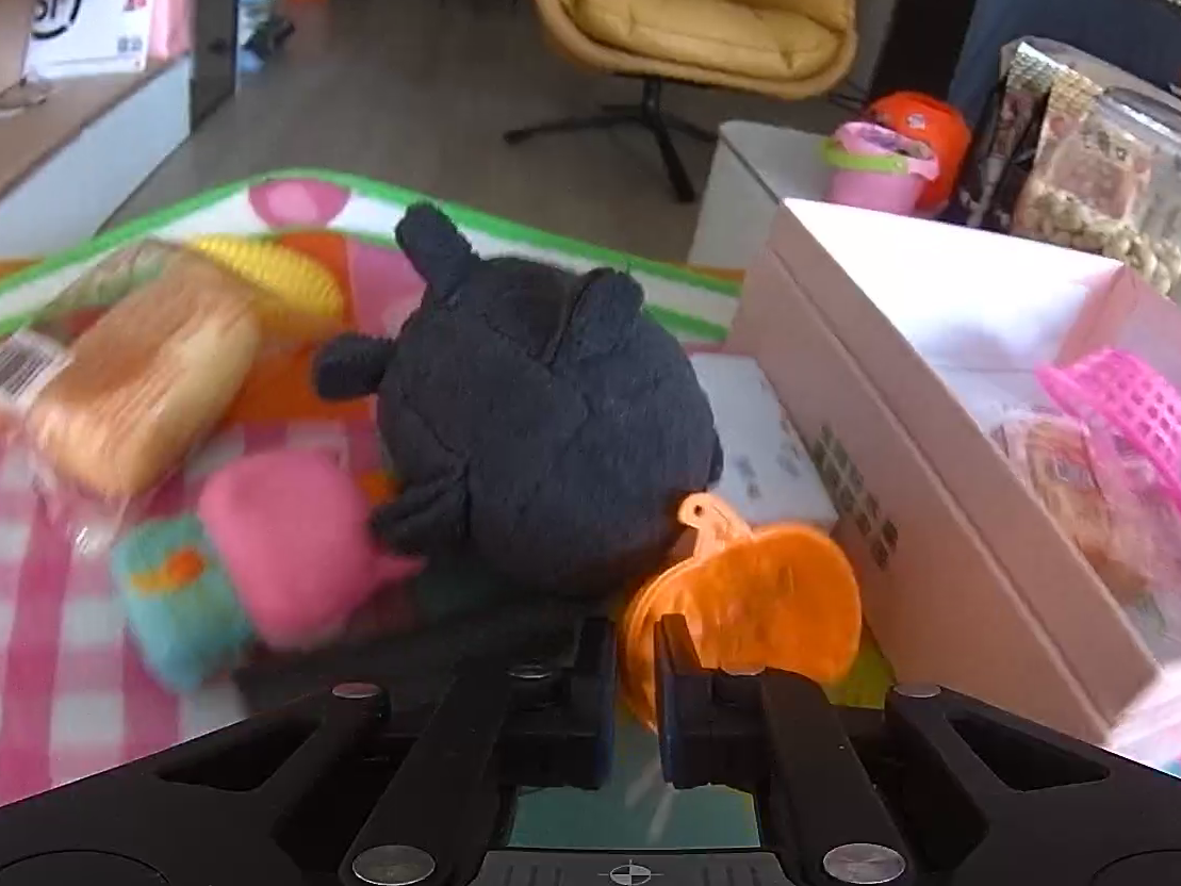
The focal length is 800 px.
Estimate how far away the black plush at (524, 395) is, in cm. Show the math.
True size ≈ 6.7 cm
Edges: (470, 556), (568, 269)
Apparent size = sqrt((568 - 470)^2 + (556 - 269)^2) = 303 px
Depth = focal length * true size / apparent size = 800 * 6.7 / 303 = 17.7 cm
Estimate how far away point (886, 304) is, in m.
0.291
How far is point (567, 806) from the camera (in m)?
0.152
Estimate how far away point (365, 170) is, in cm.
167.6
